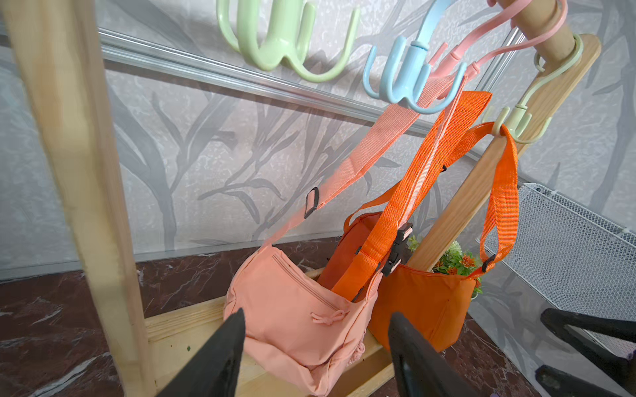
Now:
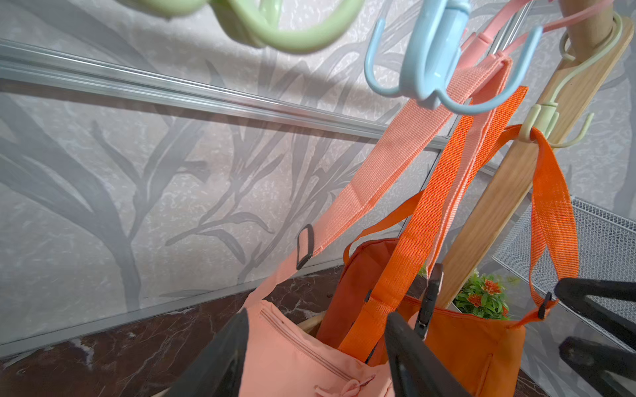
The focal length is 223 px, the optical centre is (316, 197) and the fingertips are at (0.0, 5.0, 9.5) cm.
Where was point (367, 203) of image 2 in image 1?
[359, 172]
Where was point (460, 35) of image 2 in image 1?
[422, 61]
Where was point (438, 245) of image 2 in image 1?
[412, 210]
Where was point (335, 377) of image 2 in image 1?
[327, 308]
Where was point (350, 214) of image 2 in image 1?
[346, 179]
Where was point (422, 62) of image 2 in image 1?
[390, 80]
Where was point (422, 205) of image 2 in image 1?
[405, 180]
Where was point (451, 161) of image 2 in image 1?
[429, 146]
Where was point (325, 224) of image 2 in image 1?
[328, 186]
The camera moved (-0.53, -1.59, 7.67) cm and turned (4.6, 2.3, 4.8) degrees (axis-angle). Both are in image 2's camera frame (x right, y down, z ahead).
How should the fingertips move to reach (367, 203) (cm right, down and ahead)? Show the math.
Match in image 1: (359, 172)
Lens distortion: small
Without the rotation = (359, 172) rotated by (-4.6, -2.3, -4.8) degrees = (348, 187)
Shift in x = 348 − 367 = -19 px
Pixels from centre = 348 − 316 = 32 px
Depth = (focal length × move right − pixels from centre × move ahead) / shift = (223 × (-0.53) − 32 × 7.67) / (-19) = (-118.19 − 245.44) / (-19) = -363.63 / (-19) = 19.1 cm
Right of the camera = (x − centre x) × depth / focal length = (367 − 316) × 19.1 / 223 = 4.4 cm
Down from the camera = (y − centre y) × depth / focal length = (203 − 197) × 19.1 / 223 = 0.5 cm
From the fingertips = (right, down, depth) − fingertips = (4.4, 0.5, 19.1) − (0.0, 5.0, 9.5) = (4.4, -4.5, 9.6) cm
Would closing now pinch that exact spot? no
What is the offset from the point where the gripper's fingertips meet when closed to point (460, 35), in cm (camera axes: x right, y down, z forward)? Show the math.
Match in image 1: (422, 61)
Lens distortion: small
Without the rotation = (422, 61) rotated by (-4.6, -2.3, -4.8) degrees = (397, 79)
Shift in x = 397 − 460 = -63 px
Pixels from centre = 397 − 316 = 81 px
Depth = (focal length × move right − pixels from centre × move ahead) / shift = (223 × (-0.53) − 81 × 7.67) / (-63) = (-118.19 − 621.27) / (-63) = -739.46 / (-63) = 11.7 cm
Right of the camera ≈ 7.6 cm
Down from the camera ≈ -8.0 cm
From the fingertips = (right, down, depth) − fingertips = (7.6, -8.0, 11.7) − (0.0, 5.0, 9.5) = (7.6, -13.0, 2.2) cm
Would closing now pinch that exact spot? no
